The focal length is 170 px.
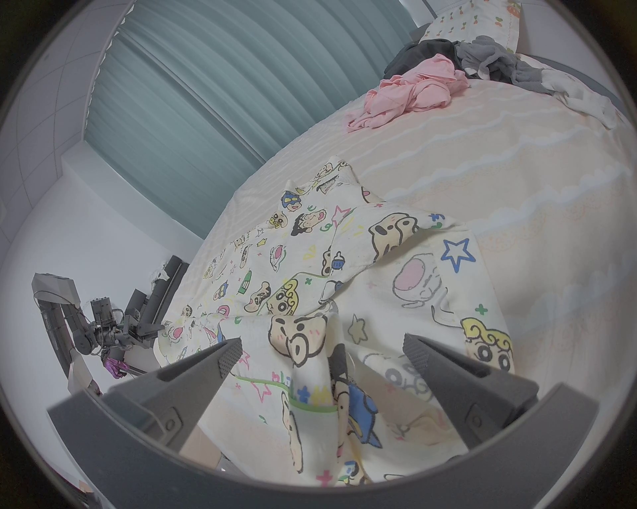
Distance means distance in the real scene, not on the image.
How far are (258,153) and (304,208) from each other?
147.8 centimetres

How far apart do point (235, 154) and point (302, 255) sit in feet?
5.420

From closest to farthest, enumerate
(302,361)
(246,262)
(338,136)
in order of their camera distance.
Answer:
(302,361) < (246,262) < (338,136)

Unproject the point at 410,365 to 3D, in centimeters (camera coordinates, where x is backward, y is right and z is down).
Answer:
(-8.7, 5.7, 6.9)

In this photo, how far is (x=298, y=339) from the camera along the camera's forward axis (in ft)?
0.287

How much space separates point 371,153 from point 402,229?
221mm

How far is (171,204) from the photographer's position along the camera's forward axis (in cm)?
177.5

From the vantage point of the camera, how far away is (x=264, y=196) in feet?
1.839

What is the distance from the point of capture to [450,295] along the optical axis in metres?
0.092

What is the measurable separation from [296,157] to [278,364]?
706 mm

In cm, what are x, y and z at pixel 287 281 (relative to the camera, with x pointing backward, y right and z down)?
(-19.2, -3.5, 3.0)

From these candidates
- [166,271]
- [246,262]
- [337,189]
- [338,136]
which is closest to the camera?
[337,189]

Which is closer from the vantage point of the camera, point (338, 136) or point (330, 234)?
point (330, 234)

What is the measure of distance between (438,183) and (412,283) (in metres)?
0.114

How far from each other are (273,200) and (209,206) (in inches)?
74.58

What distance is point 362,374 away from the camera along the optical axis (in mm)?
99

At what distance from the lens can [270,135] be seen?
1249 millimetres

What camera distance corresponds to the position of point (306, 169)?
43.6 centimetres

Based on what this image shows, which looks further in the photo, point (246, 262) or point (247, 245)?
point (247, 245)

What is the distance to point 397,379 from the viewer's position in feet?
0.284

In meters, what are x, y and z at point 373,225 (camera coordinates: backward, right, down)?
(-0.137, 0.046, -0.024)

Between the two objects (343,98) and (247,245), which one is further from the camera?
(343,98)

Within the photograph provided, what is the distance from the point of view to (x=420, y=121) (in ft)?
0.758
